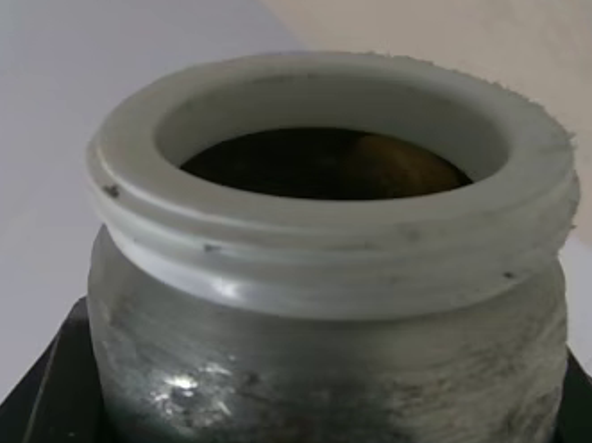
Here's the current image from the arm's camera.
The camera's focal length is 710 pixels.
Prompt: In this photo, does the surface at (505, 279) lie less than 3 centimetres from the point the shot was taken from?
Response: no

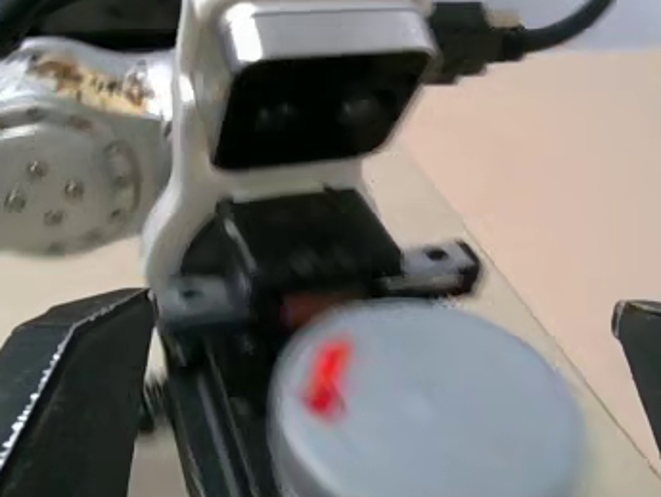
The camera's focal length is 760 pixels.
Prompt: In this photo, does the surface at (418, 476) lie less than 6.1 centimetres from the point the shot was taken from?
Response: no

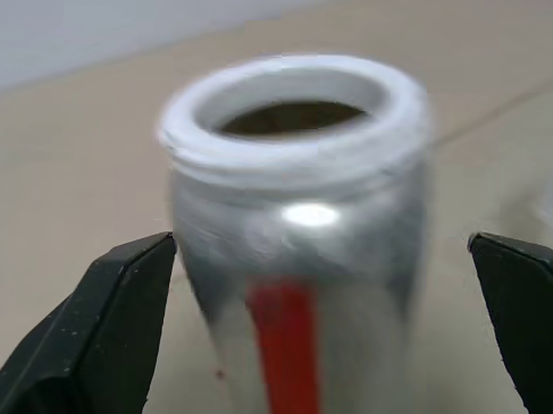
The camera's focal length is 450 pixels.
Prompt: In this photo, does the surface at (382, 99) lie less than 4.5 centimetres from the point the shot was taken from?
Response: no

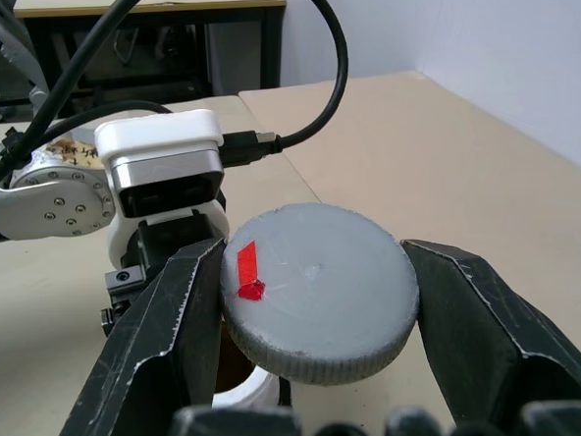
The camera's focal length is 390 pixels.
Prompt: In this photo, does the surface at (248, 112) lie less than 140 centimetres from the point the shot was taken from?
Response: yes

